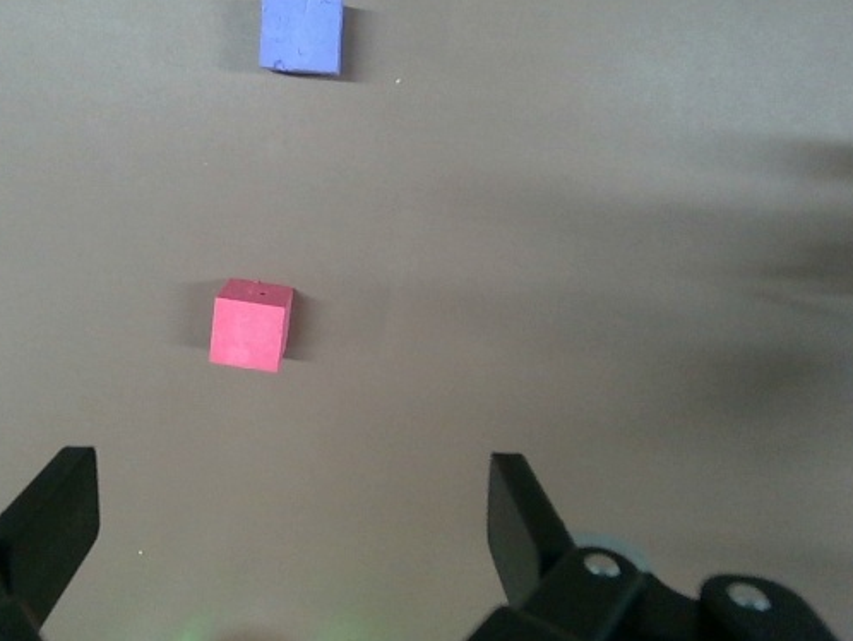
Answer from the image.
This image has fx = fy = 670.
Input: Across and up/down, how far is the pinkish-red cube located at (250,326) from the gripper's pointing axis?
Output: 2.4 inches to the left, 1.8 inches down.
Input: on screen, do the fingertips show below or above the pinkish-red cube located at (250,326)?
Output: Below.
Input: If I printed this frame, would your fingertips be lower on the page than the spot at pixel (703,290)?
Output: Yes.
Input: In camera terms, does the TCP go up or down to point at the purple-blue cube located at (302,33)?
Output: Up.
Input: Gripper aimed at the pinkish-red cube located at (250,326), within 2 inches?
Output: No.
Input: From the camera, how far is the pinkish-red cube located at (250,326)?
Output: Roughly 22.0 inches.
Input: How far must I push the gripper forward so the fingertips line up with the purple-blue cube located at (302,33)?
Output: Roughly 14.3 inches.
